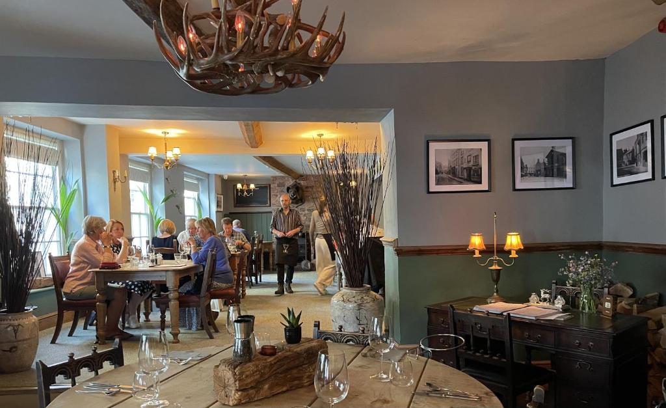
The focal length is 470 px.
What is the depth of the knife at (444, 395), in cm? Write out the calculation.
Opposite edges: (417, 392), (480, 397)
True size across the view ≈ 21.3 cm
Apparent size = √((480 − 417)² + (397 − 392)²) = 63 px
Depth = focal length × true size / apparent size = 470 × 21.3 / 63 = 158.9 cm
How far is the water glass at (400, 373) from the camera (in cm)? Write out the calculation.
Opposite edges: (403, 357), (403, 386)
True size across the view ≈ 10.3 cm
Apparent size = 386 − 357 = 29 px
Depth = focal length × true size / apparent size = 470 × 10.3 / 29 = 166.9 cm
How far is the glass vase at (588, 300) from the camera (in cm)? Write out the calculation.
Opposite edges: (587, 284), (588, 313)
True size across the view ≈ 19.1 cm
Apparent size = √((588 − 587)² + (313 − 284)²) = 29 px
Depth = focal length × true size / apparent size = 470 × 19.1 / 29 = 309.6 cm
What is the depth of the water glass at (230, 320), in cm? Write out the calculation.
Opposite edges: (235, 303), (229, 334)
True size across the view ≈ 12.7 cm
Apparent size = √((235 − 229)² + (334 − 303)²) = 32 px
Depth = focal length × true size / apparent size = 470 × 12.7 / 32 = 186.5 cm
